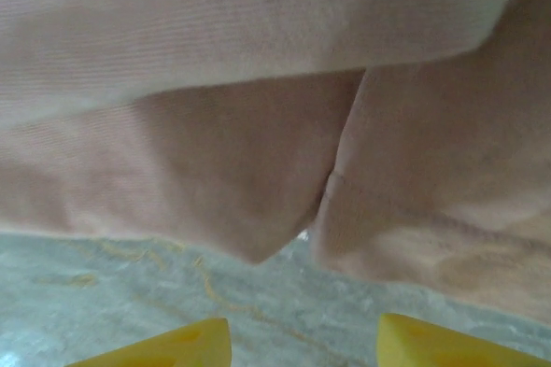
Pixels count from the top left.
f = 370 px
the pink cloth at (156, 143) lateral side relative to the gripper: left
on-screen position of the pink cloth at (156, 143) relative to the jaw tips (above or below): above
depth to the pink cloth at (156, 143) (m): 0.089
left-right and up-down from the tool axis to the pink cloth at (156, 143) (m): 0.036 to the left / 0.046 up
